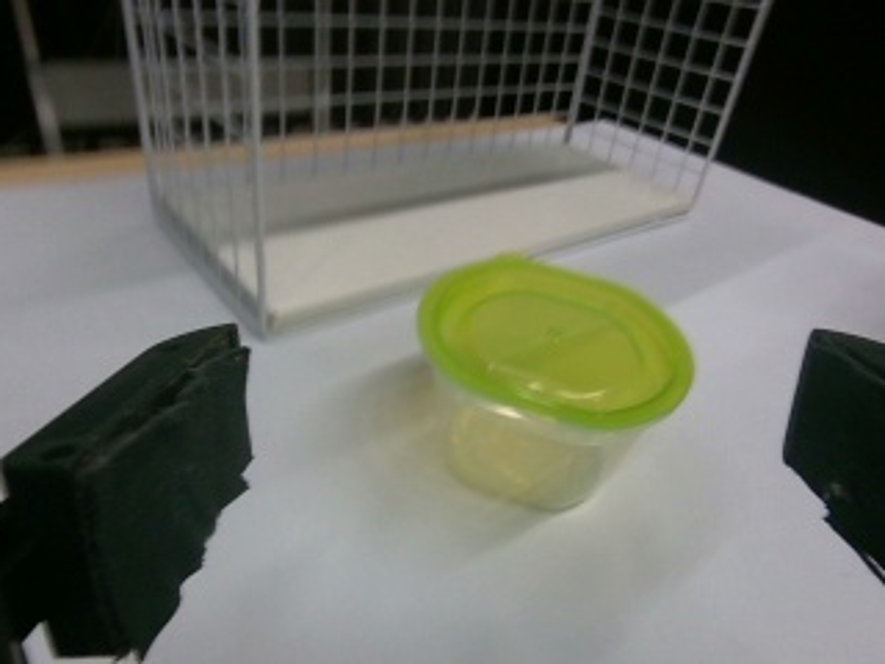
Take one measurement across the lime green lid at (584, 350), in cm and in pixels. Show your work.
Actual span ≈ 9.7 cm
Edges: (420, 303), (688, 381)
Span in pixels = √((688 − 420)² + (381 − 303)²) = 279 px
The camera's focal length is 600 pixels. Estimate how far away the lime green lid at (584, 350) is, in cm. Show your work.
Depth = focal length × actual span / span in pixels = 600 × 9.7 / 279 = 20.9 cm
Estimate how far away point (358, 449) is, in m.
0.244
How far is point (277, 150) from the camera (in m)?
0.498
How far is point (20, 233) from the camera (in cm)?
34.6
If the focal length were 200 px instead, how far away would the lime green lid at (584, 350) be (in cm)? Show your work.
Depth = focal length × actual span / span in pixels = 200 × 9.7 / 279 = 7.0 cm
